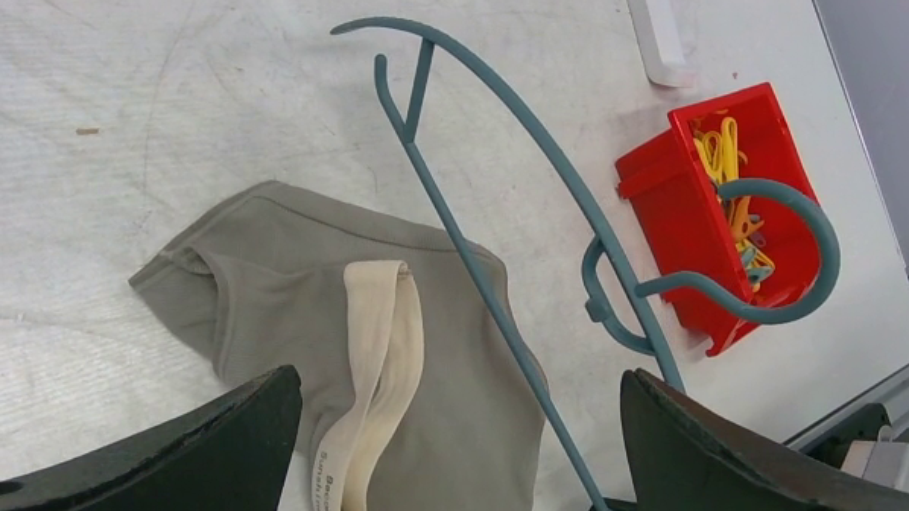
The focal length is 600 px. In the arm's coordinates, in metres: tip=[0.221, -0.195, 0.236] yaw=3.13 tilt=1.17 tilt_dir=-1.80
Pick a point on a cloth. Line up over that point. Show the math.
Cloth: at (423, 418)
Going straight down, the gripper lands at: (301, 417)
Error right in the picture: about 0.070 m
Error up in the picture: about 0.001 m
Picture right, in the arm's axes = (cos(yaw), sin(yaw)) = (cos(3.13), sin(3.13)) = (-1.000, 0.012)
Picture up, in the arm's axes = (-sin(yaw), cos(yaw)) = (-0.012, -1.000)
Move = error right * picture right + error up * picture up = 0.070 * (-1.000, 0.012) + 0.001 * (-0.012, -1.000) = (-0.070, 0.000) m
New position = tip + move = (0.221, -0.195) + (-0.070, 0.000) = (0.151, -0.195) m
Distance to move = sqrt((-0.070)^2 + 0.000^2) = 0.070 m
Lined up before the move (within 0.02 m)? 0.070 >= 0.02, so no
